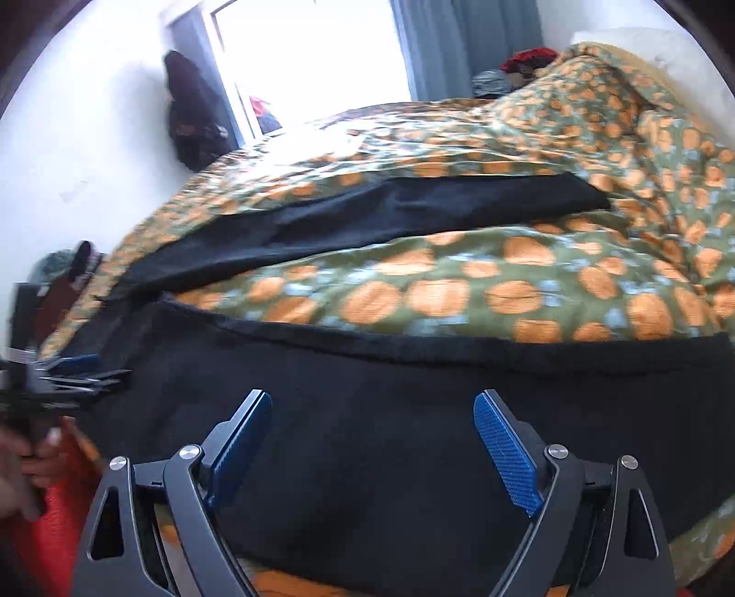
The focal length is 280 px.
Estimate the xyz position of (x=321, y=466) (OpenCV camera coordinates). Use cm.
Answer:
(-2.8, 8.4, 13.9)

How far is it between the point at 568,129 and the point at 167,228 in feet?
3.68

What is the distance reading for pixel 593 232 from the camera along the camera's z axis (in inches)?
9.31

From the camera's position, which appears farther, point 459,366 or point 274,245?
point 274,245

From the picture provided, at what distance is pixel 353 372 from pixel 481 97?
2.40 meters

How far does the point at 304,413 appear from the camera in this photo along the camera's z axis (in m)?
0.17

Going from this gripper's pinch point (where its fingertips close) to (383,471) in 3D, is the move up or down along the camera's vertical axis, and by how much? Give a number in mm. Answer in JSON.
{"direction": "down", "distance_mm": 45}

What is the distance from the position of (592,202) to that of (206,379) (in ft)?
1.64

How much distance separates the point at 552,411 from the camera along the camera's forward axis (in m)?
0.12

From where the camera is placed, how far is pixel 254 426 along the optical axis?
0.10 m

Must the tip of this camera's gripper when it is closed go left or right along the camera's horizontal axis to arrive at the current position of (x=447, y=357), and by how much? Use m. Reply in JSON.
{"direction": "right", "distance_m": 0.046}

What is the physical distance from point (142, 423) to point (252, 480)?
139 millimetres

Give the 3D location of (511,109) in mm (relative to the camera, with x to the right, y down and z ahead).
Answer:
(478, -706, 685)

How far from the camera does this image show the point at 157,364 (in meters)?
0.22

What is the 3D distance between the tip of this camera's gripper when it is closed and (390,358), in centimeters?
5.5

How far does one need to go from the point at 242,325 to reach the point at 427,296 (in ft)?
0.54

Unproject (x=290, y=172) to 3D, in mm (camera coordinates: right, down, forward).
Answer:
(-200, -350, 610)

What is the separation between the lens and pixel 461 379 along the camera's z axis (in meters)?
0.16

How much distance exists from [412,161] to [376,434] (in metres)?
0.51

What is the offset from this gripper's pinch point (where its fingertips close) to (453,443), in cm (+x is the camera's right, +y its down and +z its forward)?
(4.1, 3.1, 0.4)

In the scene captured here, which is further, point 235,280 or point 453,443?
point 235,280

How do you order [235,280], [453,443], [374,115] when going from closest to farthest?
[453,443] → [235,280] → [374,115]

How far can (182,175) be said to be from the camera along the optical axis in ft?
6.85

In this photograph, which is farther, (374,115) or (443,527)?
(374,115)

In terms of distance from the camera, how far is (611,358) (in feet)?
0.43

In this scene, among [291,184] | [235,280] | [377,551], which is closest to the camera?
[377,551]

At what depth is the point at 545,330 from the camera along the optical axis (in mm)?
169
